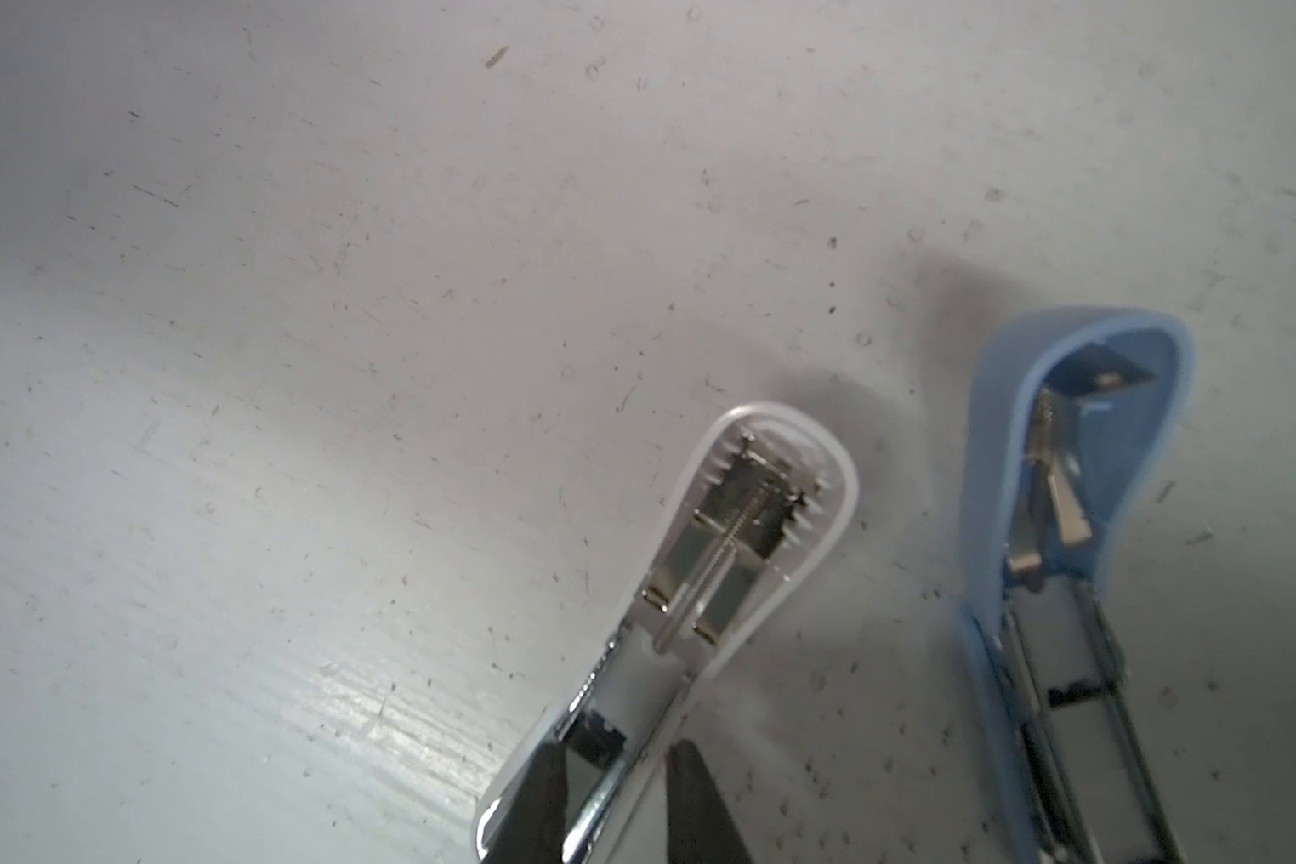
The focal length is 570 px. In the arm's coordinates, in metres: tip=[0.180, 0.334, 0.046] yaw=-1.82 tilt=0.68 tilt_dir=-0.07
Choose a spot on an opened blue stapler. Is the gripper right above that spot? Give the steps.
Opened blue stapler: pixel (1074, 560)
Spot straight below the gripper: (626, 731)
Offset right in the image ≈ 0.087 m
Offset up in the image ≈ 0.031 m
Image right, in the arm's axes = (cos(yaw), sin(yaw)) = (cos(-1.82), sin(-1.82)) = (-0.247, -0.969)
Image up, in the arm's axes = (-sin(yaw), cos(yaw)) = (0.969, -0.247)
Move = offset right × image right + offset up × image up = 0.087 × (-0.247, -0.969) + 0.031 × (0.969, -0.247) = (0.009, -0.092) m
Target = tip + move = (0.180, 0.334) + (0.009, -0.092) = (0.189, 0.242) m
Distance to move = √(0.009² + (-0.092)²) = 0.092 m
Lined up (within 0.02 m)? 0.092 ≥ 0.02, so no
